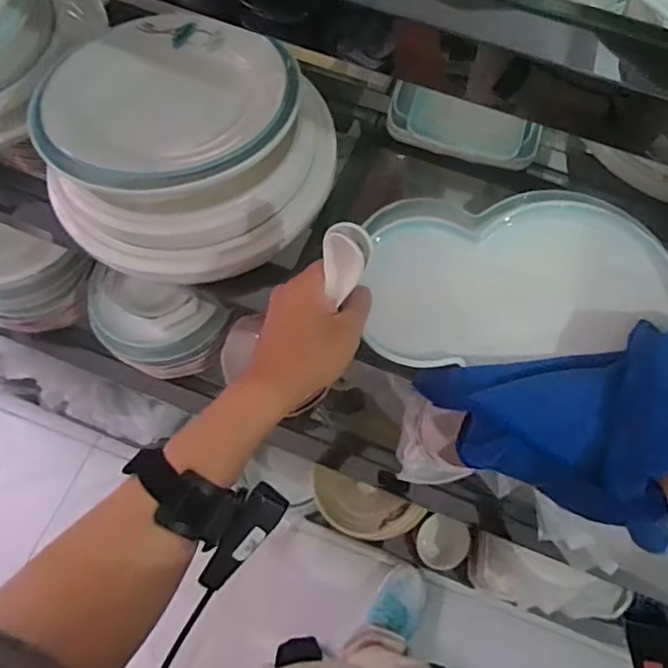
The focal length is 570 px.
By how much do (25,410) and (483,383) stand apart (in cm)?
158.6

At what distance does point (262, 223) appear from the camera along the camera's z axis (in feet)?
1.828

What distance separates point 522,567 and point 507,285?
736mm

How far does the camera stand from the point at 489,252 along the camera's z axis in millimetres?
502

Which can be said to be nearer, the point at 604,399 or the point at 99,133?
the point at 604,399

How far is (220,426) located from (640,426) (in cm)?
30.6

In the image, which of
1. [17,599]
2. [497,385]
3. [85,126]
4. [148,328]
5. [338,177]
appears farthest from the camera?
[148,328]

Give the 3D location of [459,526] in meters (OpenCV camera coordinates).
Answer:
(0.264, 0.377, 1.220)

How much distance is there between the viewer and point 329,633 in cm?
138.6

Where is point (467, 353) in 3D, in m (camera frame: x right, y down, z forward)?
(0.122, 0.014, 0.506)

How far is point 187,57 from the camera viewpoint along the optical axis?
1.898 ft

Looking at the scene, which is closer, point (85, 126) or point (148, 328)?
point (85, 126)

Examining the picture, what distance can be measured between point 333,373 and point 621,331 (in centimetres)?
25.0

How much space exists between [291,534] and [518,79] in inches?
43.15

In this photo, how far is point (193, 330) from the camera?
888 mm

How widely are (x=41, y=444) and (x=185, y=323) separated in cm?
111.6

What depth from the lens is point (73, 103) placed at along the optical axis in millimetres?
554

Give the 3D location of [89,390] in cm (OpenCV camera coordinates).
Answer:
(-53.8, 10.7, 141.8)

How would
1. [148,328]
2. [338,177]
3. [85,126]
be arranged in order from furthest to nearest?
[148,328]
[338,177]
[85,126]

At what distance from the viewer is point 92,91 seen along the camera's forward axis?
0.560 metres

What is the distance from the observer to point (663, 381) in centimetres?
41.7

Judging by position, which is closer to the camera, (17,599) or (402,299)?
(17,599)

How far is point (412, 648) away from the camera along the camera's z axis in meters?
1.348
